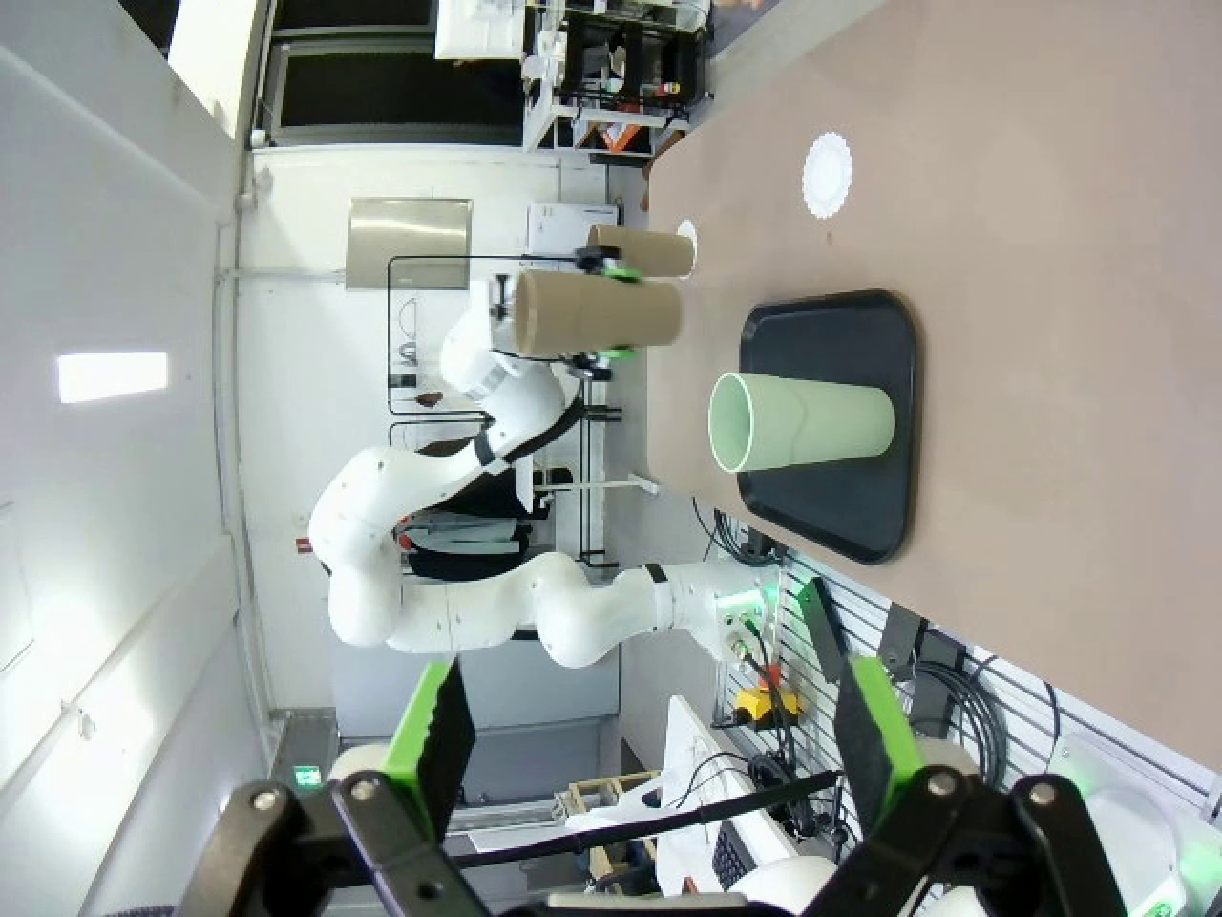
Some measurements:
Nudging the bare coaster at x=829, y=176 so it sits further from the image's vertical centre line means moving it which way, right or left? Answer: Right.
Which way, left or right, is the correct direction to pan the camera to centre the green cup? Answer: Right.
